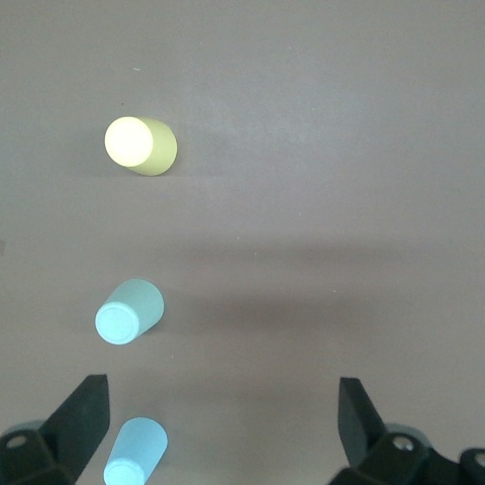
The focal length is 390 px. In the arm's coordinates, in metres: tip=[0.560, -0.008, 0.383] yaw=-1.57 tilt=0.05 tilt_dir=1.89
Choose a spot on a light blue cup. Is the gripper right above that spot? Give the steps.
Light blue cup: at (133, 308)
Going straight down, the gripper lands at: (257, 250)
Gap right in the picture ≈ -0.152 m
Gap up in the picture ≈ -0.062 m
Picture right, in the arm's axes = (cos(yaw), sin(yaw)) = (cos(-1.57), sin(-1.57)) = (0.001, -1.000)
Picture up, in the arm's axes = (-sin(yaw), cos(yaw)) = (1.000, 0.001)
Move = gap right * picture right + gap up * picture up = -0.152 * (0.001, -1.000) + (-0.062) * (1.000, 0.001) = (-0.062, 0.152) m
Goal = tip + move = (0.560, -0.008) + (-0.062, 0.152) = (0.498, 0.144) m
Length of the move = sqrt((-0.062)^2 + 0.152^2) = 0.164 m
Lined up (within 0.02 m)? 0.164 >= 0.02, so no
